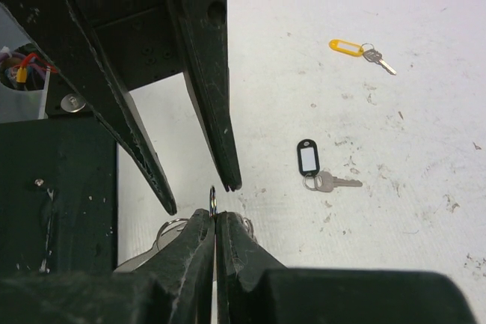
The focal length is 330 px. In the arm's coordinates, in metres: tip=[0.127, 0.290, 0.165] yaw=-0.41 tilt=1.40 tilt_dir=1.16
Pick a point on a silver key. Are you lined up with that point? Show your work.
Silver key: at (325, 181)
Going straight down, the gripper lands at: (213, 292)
Offset right in the image ≈ 0.120 m
Offset up in the image ≈ 0.117 m
Image right, in the arm's axes = (cos(yaw), sin(yaw)) = (cos(-0.41), sin(-0.41)) = (0.917, -0.399)
Image up, in the arm's axes = (-sin(yaw), cos(yaw)) = (0.399, 0.917)
Move = offset right × image right + offset up × image up = 0.120 × (0.917, -0.399) + 0.117 × (0.399, 0.917) = (0.157, 0.059) m
Goal = tip + move = (0.127, 0.290) + (0.157, 0.059) = (0.284, 0.349) m
Length of the move = √(0.157² + 0.059²) = 0.168 m
Lined up (within 0.02 m)? 0.168 ≥ 0.02, so no
